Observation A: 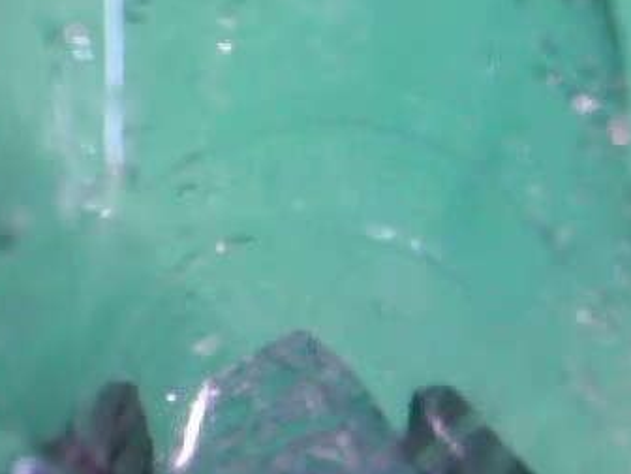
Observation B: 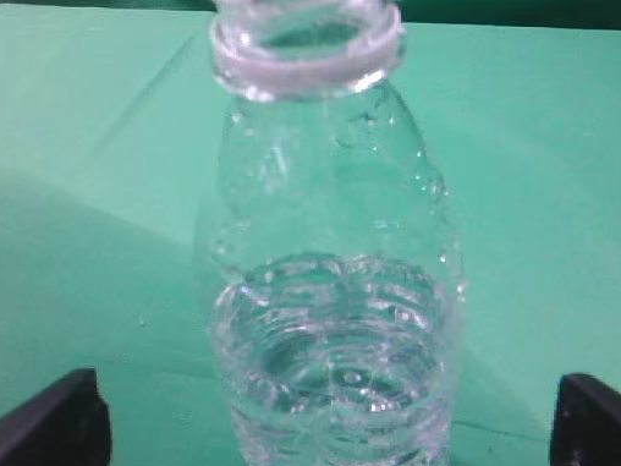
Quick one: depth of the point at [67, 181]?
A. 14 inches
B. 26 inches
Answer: A
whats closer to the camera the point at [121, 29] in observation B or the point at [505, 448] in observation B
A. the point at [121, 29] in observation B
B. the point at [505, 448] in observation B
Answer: B
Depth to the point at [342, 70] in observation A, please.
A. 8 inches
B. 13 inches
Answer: B
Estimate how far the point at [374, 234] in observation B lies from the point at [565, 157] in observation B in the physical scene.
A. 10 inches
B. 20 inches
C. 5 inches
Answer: C
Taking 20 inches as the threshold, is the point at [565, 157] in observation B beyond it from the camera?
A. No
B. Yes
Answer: A
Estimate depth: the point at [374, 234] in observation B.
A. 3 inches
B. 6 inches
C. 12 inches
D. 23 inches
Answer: C
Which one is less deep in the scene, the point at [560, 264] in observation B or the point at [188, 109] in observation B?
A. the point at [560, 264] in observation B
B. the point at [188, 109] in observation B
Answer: A
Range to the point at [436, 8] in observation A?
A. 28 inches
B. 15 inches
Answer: B
